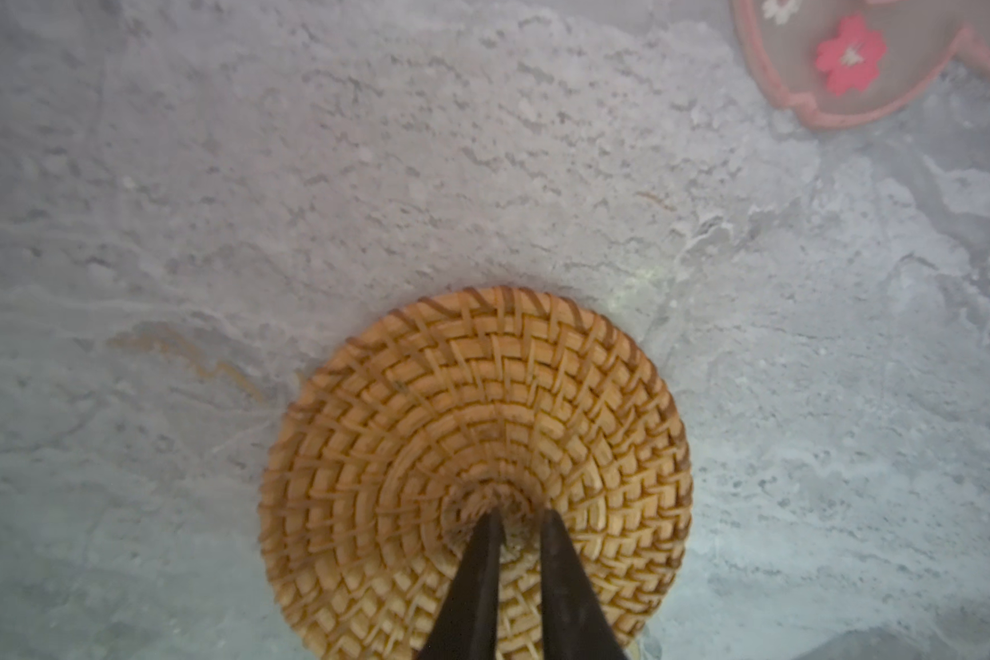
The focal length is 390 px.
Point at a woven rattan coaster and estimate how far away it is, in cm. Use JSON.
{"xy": [453, 413], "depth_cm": 8.9}
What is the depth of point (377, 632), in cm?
9.4
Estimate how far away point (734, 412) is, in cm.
10.8
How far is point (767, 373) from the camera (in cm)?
10.8
